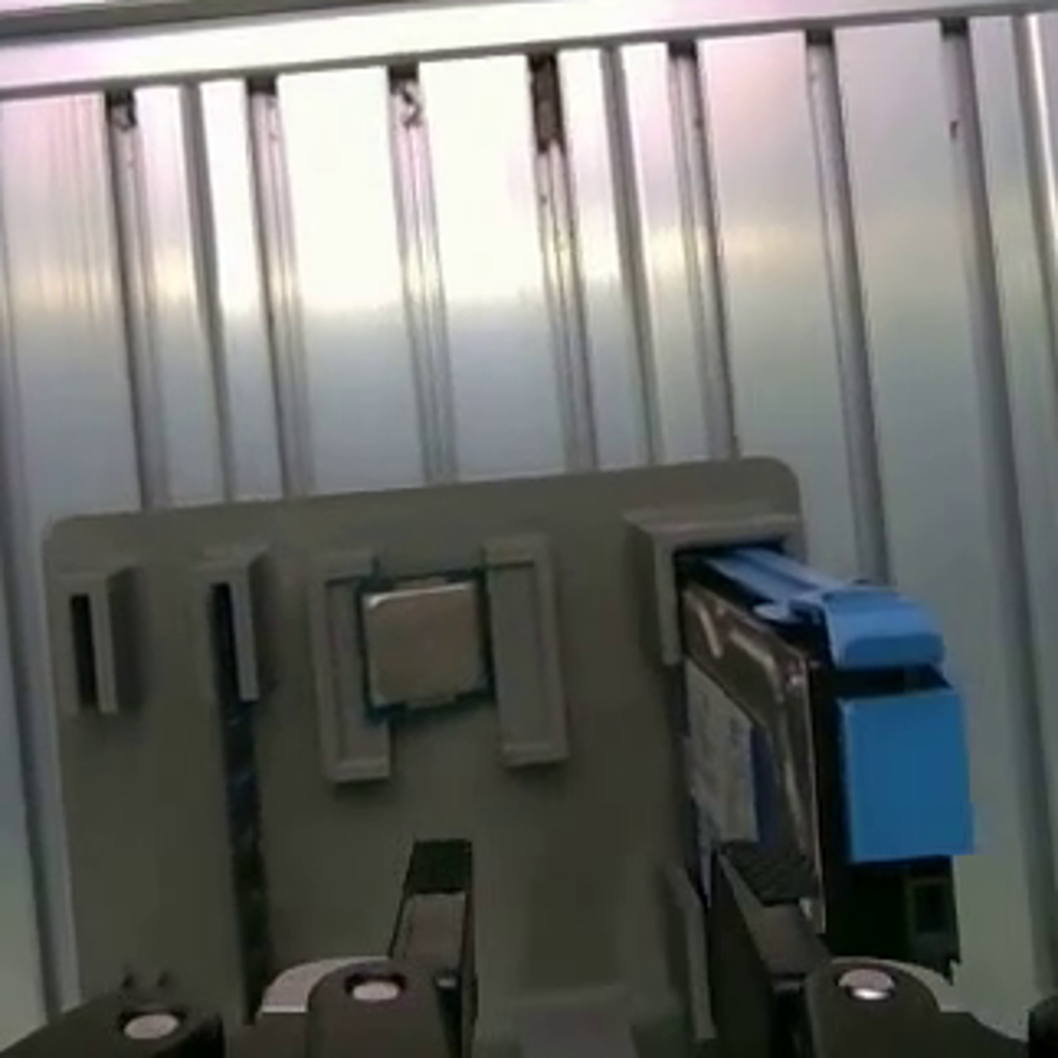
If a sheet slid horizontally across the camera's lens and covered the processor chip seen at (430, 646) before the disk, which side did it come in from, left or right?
Left.
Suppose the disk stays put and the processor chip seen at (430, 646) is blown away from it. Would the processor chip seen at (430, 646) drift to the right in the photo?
No.
